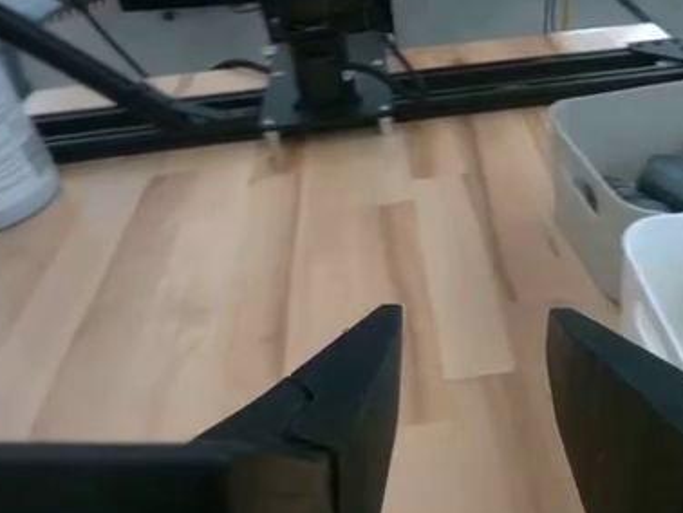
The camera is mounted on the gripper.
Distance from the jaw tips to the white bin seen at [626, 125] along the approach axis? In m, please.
About 0.323 metres along the axis.

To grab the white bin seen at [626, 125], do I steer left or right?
Right.

